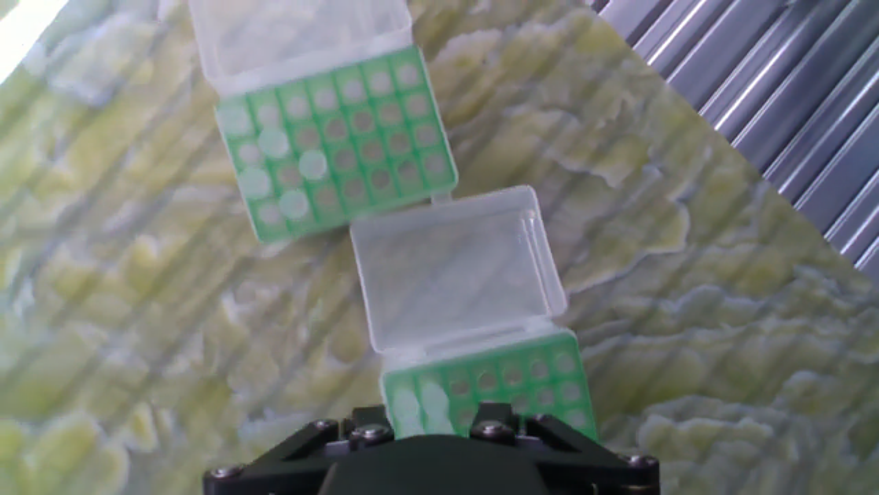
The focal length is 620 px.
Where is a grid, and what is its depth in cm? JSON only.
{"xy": [334, 136], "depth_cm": 35.9}
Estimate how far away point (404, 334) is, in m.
0.50
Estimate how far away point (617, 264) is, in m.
0.52
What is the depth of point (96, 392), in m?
0.48
